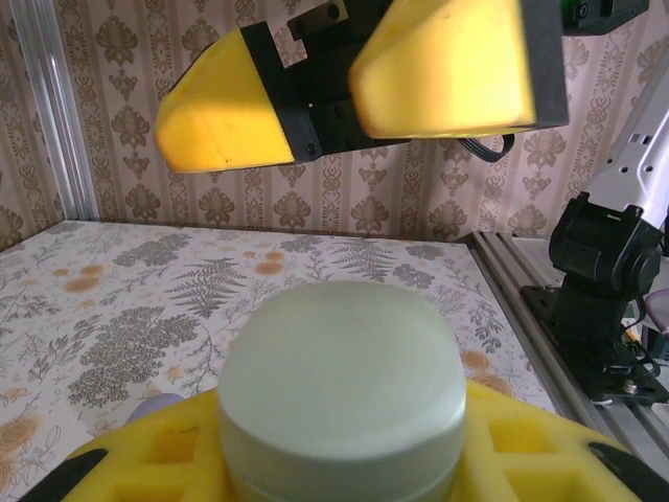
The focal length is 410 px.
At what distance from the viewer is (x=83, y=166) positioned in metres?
0.727

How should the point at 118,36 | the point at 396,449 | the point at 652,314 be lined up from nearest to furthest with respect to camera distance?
the point at 396,449
the point at 652,314
the point at 118,36

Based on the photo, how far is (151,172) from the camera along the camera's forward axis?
733 mm

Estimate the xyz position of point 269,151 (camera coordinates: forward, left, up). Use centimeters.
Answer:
(17.2, 2.9, 4.2)

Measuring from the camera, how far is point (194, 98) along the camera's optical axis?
0.475 feet

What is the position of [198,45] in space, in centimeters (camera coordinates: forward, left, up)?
(64.2, 22.2, 32.7)

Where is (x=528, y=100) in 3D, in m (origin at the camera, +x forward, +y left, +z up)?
(0.087, -0.041, 0.032)

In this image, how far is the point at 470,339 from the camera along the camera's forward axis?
1.447 feet

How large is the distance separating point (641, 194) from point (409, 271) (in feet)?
0.966

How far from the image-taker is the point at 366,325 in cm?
6.7

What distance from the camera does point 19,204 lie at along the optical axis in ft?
2.097

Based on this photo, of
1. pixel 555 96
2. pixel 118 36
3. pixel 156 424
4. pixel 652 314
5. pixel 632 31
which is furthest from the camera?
pixel 118 36

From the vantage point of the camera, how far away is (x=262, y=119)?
0.169 metres

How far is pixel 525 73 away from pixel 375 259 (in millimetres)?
535

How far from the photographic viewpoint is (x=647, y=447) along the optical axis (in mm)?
321

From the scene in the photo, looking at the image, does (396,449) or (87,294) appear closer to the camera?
(396,449)

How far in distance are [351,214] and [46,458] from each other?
1.802 ft

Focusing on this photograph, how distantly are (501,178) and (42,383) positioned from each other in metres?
0.682

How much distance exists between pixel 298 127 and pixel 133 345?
0.332 meters

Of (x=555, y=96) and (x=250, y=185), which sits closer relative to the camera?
(x=555, y=96)

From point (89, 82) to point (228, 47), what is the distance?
67.3cm

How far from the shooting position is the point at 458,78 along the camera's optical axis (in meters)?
0.082

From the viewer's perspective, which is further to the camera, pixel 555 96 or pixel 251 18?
pixel 251 18
